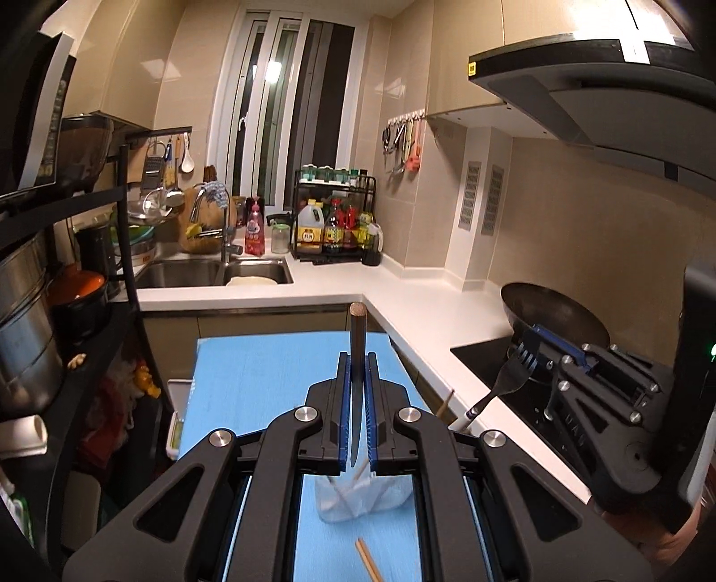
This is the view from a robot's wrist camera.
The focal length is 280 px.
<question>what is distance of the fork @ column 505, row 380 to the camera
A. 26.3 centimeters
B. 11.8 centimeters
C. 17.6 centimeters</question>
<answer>C</answer>
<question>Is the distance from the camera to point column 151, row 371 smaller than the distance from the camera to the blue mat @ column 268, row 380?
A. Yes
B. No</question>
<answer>B</answer>
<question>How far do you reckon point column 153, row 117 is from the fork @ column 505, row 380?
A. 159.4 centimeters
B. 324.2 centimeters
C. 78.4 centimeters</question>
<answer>A</answer>
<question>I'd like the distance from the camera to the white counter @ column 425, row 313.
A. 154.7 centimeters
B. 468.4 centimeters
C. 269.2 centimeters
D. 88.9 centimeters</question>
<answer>D</answer>
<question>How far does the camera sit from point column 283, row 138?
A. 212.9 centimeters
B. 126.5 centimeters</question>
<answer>B</answer>
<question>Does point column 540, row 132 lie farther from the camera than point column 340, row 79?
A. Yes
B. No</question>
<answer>B</answer>
